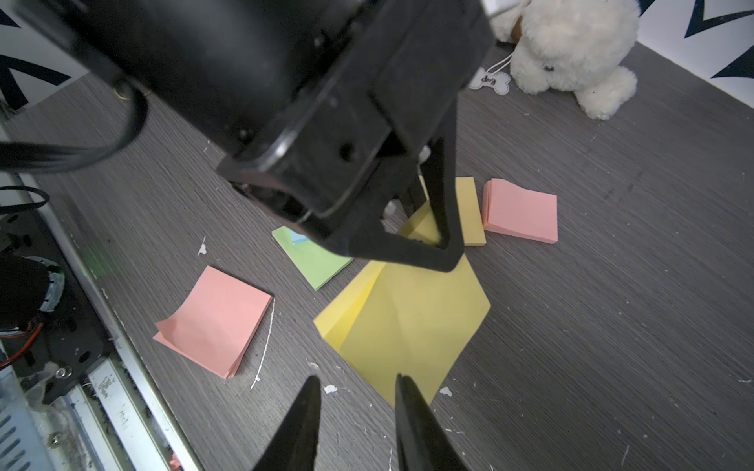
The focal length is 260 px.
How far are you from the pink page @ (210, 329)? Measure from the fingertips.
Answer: 213mm
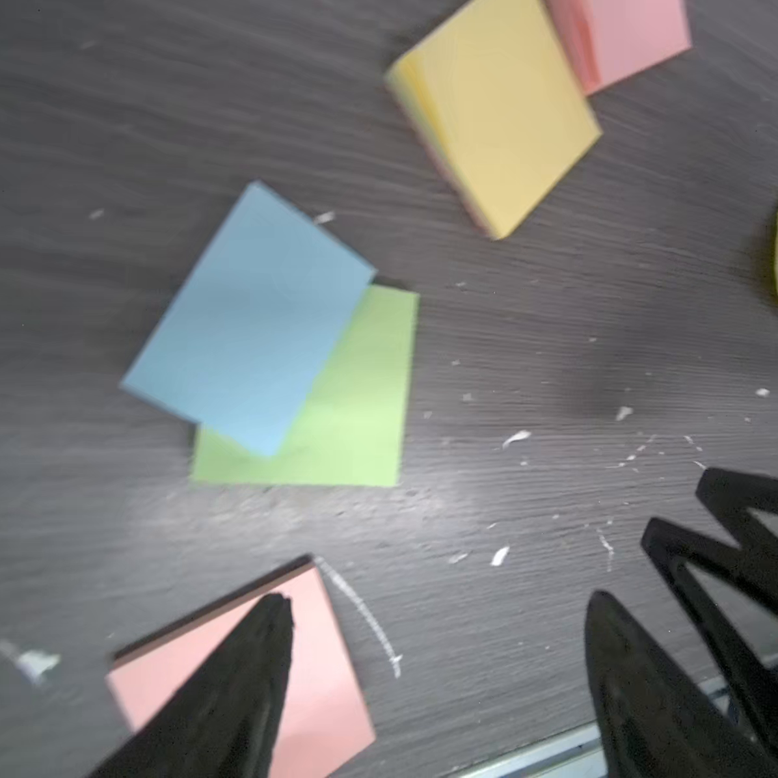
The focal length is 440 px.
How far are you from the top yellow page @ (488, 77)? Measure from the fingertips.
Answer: 183mm
